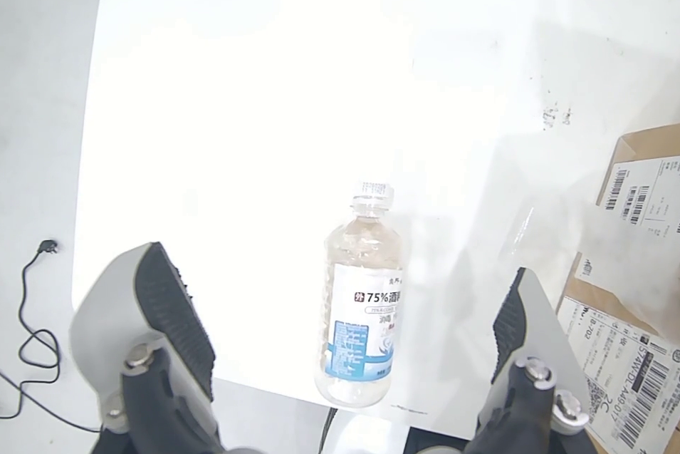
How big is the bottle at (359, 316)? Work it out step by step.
True span ~ 18.0 cm
Endpoints: (353, 407), (369, 183)
Span in the image = sqrt((369 - 353)**2 + (407 - 183)**2) = 225 px
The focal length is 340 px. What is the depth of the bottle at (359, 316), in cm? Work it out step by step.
Distance = focal length * true span / span in the image = 340 * 18.0 / 225 = 27.2 cm
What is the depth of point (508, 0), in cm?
26.7
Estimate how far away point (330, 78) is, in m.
0.289
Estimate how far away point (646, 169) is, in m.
0.241
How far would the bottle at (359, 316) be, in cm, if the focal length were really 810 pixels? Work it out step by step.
Distance = focal length * true span / span in the image = 810 * 18.0 / 225 = 64.8 cm
